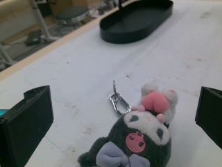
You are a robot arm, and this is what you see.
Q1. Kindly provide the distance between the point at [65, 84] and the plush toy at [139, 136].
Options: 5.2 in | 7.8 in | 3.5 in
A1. 7.8 in

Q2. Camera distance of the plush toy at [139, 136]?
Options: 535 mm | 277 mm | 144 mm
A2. 144 mm

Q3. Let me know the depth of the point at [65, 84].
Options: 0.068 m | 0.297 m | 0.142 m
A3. 0.297 m

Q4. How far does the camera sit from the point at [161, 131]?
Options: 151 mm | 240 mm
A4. 151 mm

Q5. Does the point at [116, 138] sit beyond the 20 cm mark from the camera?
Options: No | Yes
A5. No

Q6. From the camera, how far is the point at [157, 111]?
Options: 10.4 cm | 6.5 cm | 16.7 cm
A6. 16.7 cm

